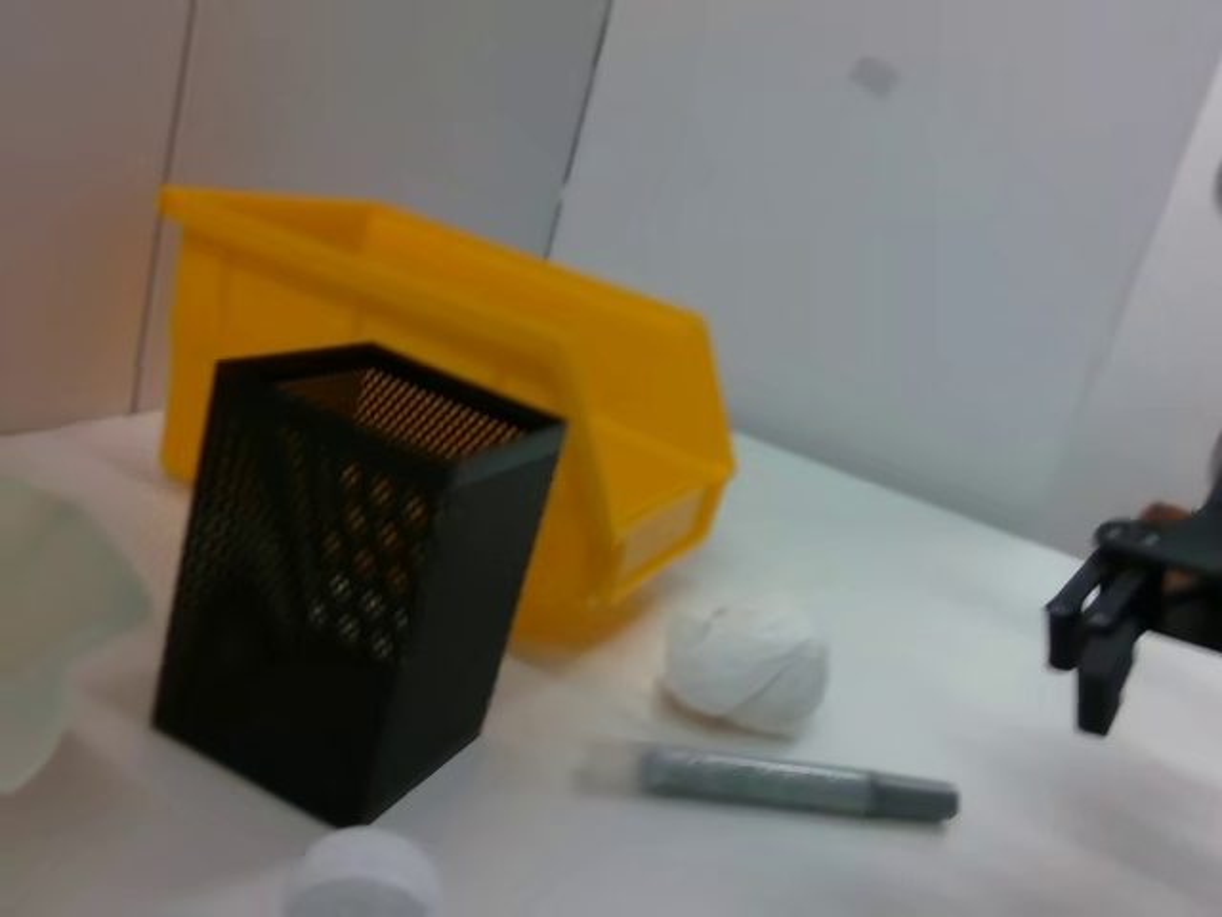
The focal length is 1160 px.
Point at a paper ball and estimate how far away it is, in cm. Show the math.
Location: (749, 661)
Edges: (665, 644), (827, 673)
Apparent size = sqrt((827 - 665)^2 + (673 - 644)^2) = 165 px
Physical size: about 5.8 cm
Depth = focal length * physical size / apparent size = 1160 * 5.8 / 165 = 40.8 cm
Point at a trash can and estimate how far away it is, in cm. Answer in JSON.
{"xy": [461, 325], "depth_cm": 41.2}
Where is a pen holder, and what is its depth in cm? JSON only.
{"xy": [346, 575], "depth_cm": 29.4}
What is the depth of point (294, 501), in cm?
29.5
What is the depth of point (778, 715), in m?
0.405
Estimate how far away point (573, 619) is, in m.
0.426
